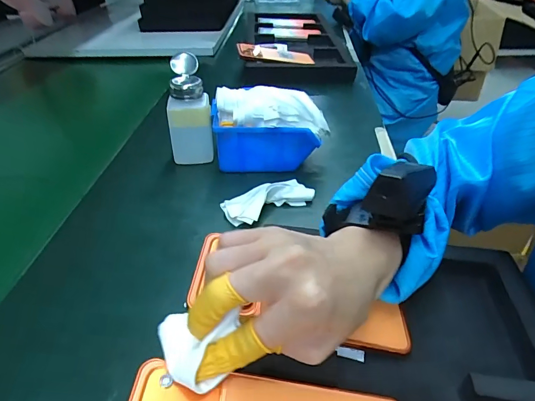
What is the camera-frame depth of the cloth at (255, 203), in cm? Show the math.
Edges: (226, 219), (313, 189)
True size across the line of sight ≈ 10.5 cm
Size in pixels = √((313 − 226)² + (219 − 189)²) = 92 px
Focal length ≈ 360 px
Depth = focal length × true size / size in pixels = 360 × 10.5 / 92 = 41.1 cm
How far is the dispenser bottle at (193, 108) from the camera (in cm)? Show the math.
Edges: (183, 51), (193, 164)
True size across the line of sight ≈ 14.4 cm
Size in pixels = √((193 − 183)² + (164 − 51)²) = 113 px
Depth = focal length × true size / size in pixels = 360 × 14.4 / 113 = 45.9 cm
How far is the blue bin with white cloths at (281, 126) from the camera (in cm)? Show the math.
Edges: (212, 129), (329, 129)
True size across the line of sight ≈ 15.5 cm
Size in pixels = 329 − 212 = 117 px
Depth = focal length × true size / size in pixels = 360 × 15.5 / 117 = 47.7 cm
